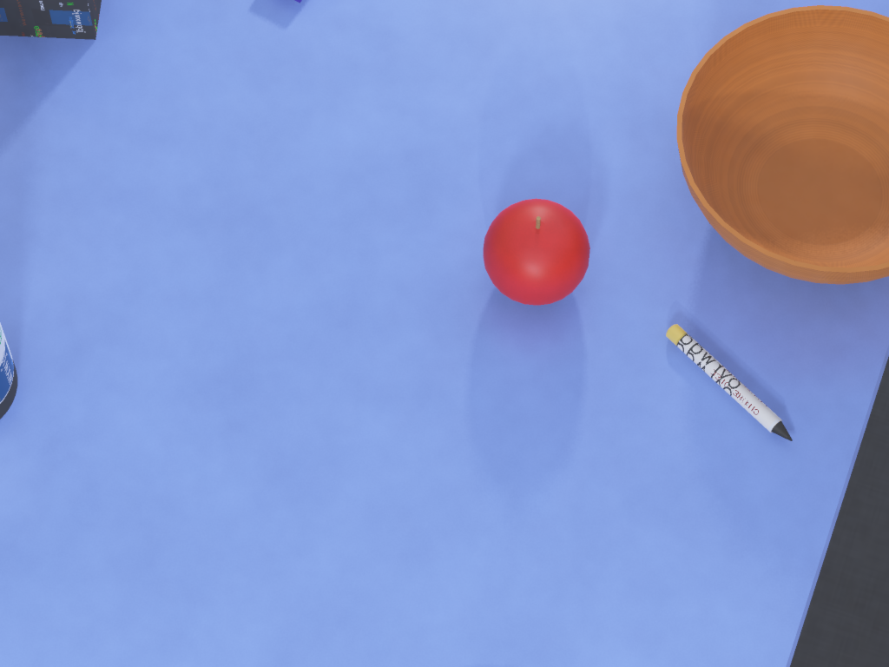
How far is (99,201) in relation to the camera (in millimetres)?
1491

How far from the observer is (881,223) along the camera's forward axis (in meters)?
1.476

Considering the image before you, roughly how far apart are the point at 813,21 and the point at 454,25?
22.7cm

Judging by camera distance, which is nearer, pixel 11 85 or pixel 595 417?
pixel 595 417

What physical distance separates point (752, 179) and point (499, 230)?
17.2 cm

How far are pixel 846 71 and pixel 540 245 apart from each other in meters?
0.236

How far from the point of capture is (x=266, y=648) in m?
1.357

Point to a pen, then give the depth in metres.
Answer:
(727, 381), 1.423 metres

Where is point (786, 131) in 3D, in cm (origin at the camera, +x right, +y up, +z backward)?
(20.9, 12.3, -150.6)

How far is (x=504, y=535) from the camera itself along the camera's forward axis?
4.555ft

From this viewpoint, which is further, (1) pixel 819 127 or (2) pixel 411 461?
(1) pixel 819 127

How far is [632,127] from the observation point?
1.515 metres

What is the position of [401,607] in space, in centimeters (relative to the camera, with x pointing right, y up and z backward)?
(-2.4, -15.2, -136.8)

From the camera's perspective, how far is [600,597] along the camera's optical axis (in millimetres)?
1371

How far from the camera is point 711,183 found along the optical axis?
1471 mm

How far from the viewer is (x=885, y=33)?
4.846ft

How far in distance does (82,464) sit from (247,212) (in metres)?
0.189
